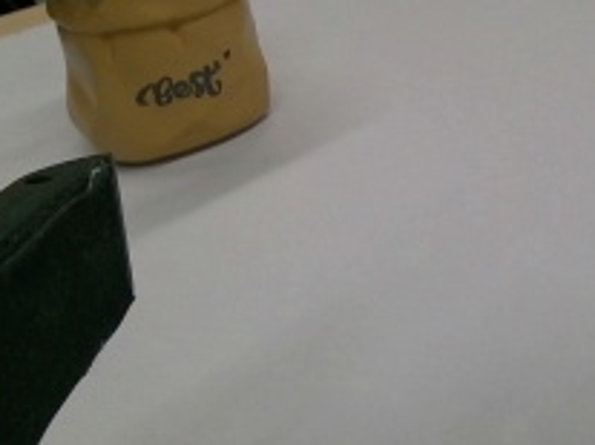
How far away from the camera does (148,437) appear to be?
0.528 ft

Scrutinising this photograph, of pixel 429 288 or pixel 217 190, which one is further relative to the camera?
pixel 217 190

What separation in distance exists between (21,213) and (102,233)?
0.014 metres

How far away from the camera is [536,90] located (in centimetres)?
25.7

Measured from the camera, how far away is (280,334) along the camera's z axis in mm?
178

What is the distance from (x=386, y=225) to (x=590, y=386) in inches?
3.20

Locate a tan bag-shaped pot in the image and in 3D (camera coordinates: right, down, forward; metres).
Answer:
(162, 38), at (-0.048, -0.067, 0.230)

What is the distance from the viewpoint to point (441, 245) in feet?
0.639

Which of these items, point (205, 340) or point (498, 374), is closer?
point (498, 374)

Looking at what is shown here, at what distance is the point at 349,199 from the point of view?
0.219 m

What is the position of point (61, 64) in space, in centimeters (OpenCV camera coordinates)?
(-12.3, -8.4, 34.2)

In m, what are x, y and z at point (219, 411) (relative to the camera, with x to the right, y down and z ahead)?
(-0.019, 0.047, 0.163)

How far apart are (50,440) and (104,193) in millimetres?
99

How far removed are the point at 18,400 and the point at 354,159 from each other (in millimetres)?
176

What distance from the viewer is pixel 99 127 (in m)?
0.250

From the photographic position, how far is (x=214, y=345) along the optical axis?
0.179 metres

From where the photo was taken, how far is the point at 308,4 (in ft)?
1.182

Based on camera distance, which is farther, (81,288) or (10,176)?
(10,176)
